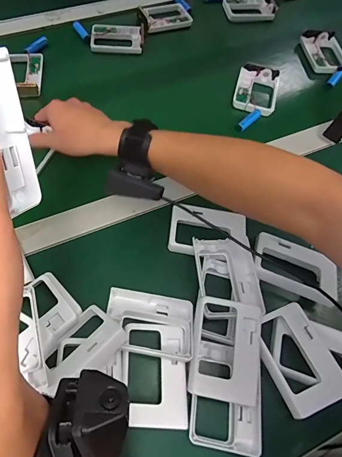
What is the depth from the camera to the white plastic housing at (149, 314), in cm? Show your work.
Opposite edges: (107, 313), (191, 329)
Actual size parallel to the image plane ≈ 9.4 cm
Apparent size = √((191 - 107)² + (329 - 313)²) = 86 px
Focal length ≈ 340 px
Depth = focal length · actual size / apparent size = 340 · 9.4 / 86 = 37.2 cm
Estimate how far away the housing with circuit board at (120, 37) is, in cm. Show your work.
Opposite edges: (90, 38), (144, 40)
Actual size parallel to the image plane ≈ 10.1 cm
Apparent size = √((144 - 90)² + (40 - 38)²) = 54 px
Depth = focal length · actual size / apparent size = 340 · 10.1 / 54 = 63.6 cm
